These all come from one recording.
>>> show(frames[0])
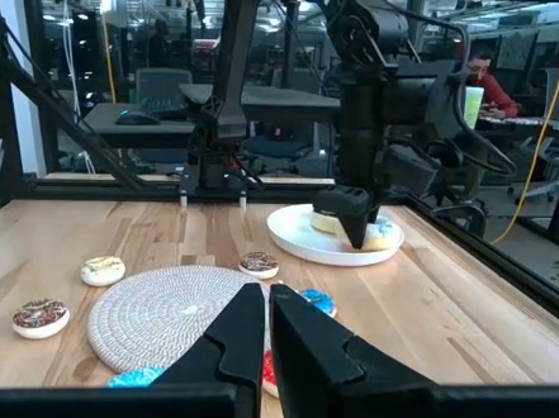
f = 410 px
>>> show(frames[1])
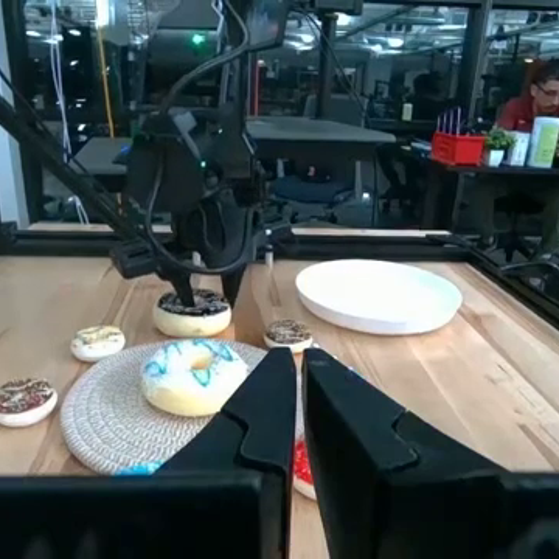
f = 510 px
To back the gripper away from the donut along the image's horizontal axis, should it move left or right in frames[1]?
Right
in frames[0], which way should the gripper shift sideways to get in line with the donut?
Left
